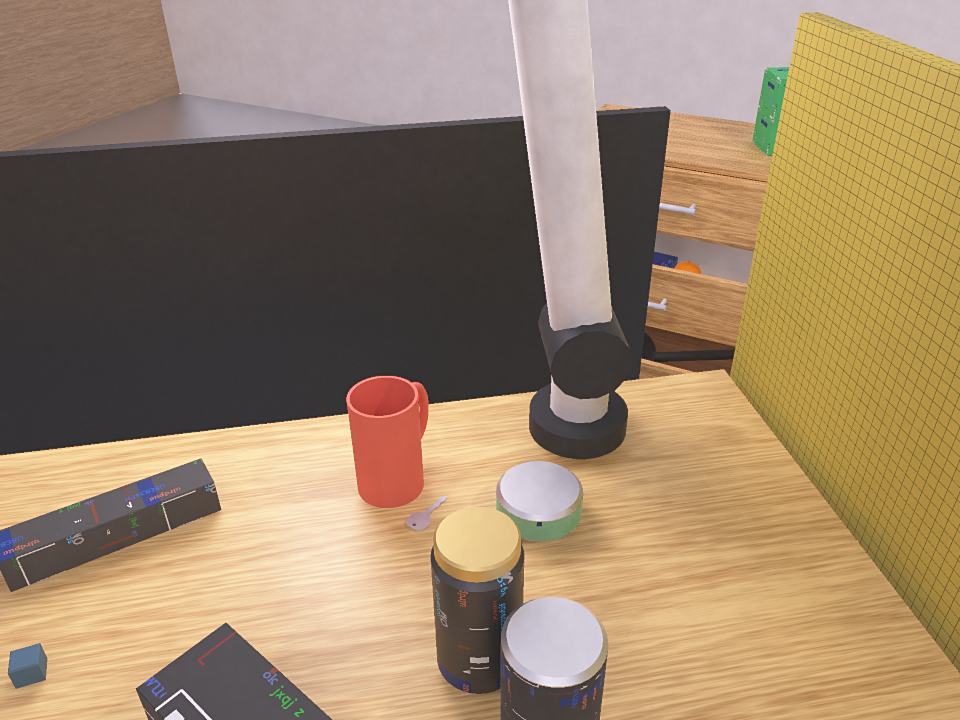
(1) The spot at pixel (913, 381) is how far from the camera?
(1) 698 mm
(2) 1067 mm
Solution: 1
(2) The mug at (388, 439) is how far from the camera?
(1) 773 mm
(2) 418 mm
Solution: 1
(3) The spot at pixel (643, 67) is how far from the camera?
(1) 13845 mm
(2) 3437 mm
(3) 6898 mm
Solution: 2
